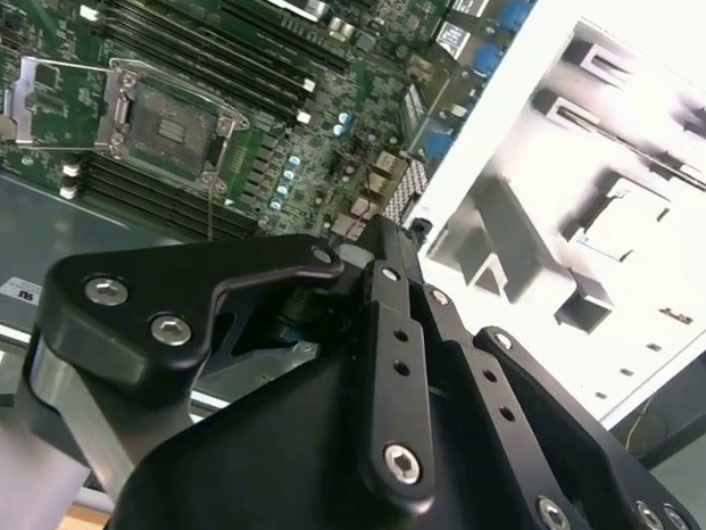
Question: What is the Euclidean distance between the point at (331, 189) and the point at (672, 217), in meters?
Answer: 0.282m

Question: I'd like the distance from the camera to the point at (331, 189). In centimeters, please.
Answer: 35.7cm

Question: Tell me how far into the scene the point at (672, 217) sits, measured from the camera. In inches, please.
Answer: 14.4in

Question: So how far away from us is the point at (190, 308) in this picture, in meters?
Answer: 0.077m

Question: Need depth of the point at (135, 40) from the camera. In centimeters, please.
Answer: 30.4cm

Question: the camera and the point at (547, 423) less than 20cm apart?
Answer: Yes

